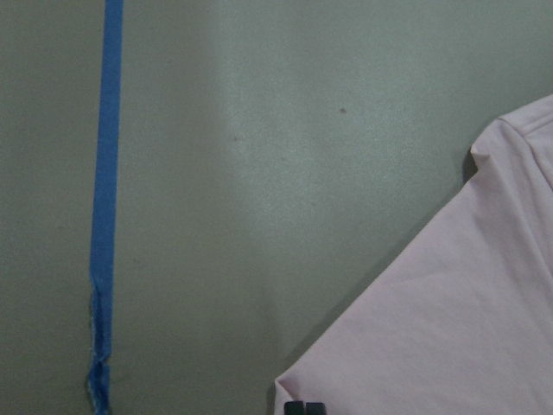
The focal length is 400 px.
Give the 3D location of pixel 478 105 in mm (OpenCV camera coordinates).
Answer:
(116, -60, 231)

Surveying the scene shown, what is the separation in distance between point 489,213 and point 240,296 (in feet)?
0.44

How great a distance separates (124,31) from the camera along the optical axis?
0.720 feet

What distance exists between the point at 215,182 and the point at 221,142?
0.074 ft

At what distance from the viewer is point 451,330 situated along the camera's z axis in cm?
18.3

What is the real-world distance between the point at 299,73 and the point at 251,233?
0.10 metres

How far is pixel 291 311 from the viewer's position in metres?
0.18

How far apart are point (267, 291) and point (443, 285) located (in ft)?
0.28

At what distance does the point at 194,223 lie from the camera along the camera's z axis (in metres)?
0.19

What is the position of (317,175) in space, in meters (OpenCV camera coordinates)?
(0.020, -0.017, 0.203)

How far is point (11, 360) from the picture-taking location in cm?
15.8

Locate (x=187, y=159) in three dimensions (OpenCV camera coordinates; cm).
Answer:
(-4.4, -2.5, 19.7)

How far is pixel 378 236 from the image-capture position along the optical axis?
19.5 centimetres

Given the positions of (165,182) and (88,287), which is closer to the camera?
(88,287)

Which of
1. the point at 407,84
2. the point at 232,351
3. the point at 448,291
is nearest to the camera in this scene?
the point at 232,351

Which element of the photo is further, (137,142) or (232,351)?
(137,142)

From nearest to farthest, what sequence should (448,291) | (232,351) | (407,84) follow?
(232,351) < (448,291) < (407,84)

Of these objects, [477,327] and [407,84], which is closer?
[477,327]

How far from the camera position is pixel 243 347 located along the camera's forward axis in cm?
17.0

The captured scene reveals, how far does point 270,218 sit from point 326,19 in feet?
0.43

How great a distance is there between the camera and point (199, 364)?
6.52 inches

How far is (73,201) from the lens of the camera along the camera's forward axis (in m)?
0.18

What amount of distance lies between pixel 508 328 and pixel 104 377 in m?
0.18
